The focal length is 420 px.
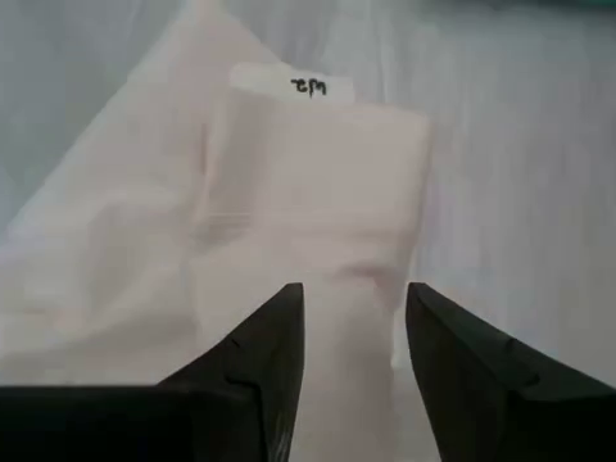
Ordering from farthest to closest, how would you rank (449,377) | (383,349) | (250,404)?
(383,349) → (449,377) → (250,404)

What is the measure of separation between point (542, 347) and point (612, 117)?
0.12m

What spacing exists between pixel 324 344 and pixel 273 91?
0.338 ft

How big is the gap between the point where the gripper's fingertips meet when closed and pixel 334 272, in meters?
0.05

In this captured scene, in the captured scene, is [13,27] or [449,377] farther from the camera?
[13,27]

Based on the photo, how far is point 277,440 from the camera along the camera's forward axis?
0.07 meters

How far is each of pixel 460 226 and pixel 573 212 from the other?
5.5 centimetres

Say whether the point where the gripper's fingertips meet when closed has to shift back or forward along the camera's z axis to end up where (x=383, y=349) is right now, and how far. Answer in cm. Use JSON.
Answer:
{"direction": "forward", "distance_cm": 4.6}

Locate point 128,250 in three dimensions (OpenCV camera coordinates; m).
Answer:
(-0.067, 0.008, 0.157)

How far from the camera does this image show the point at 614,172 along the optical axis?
19.1 cm

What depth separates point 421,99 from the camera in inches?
7.53

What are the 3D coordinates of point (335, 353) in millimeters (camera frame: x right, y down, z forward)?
(10, 44, 149)

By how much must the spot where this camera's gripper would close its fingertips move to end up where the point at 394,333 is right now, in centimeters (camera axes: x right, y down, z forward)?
(2.1, 2.0, 5.0)

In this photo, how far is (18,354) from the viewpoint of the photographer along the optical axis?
146 mm

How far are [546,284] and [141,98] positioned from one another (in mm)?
188

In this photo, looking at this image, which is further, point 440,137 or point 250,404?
point 440,137

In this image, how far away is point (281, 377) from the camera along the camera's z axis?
73 mm

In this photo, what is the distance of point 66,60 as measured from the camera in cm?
17.9

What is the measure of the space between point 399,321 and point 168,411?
135 millimetres

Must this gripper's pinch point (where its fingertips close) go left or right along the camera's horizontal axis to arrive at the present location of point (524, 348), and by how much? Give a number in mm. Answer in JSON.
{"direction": "right", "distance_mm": 25}

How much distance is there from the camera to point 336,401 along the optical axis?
14.7cm

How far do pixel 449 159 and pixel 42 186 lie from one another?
0.17m

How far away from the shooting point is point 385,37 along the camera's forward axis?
19.9 centimetres

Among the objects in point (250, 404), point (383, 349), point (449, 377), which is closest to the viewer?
point (250, 404)

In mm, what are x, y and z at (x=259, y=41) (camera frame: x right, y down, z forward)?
(-22, -87, 190)

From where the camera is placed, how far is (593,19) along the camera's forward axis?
0.703ft
